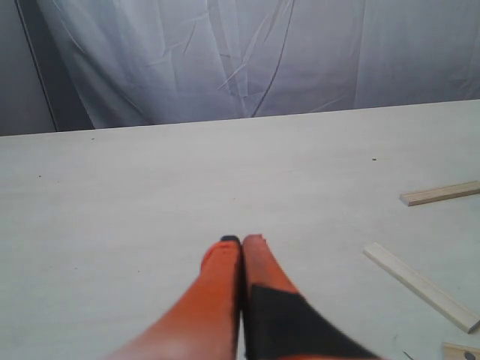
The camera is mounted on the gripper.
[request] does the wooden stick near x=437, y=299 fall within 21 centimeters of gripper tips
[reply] no
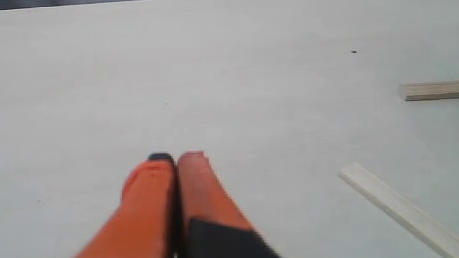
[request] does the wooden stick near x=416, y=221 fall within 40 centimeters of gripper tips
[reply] yes
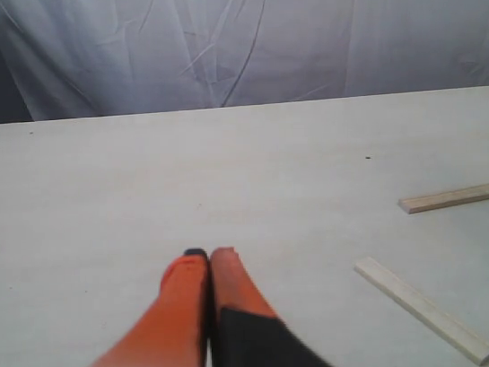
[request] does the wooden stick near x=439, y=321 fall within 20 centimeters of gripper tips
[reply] no
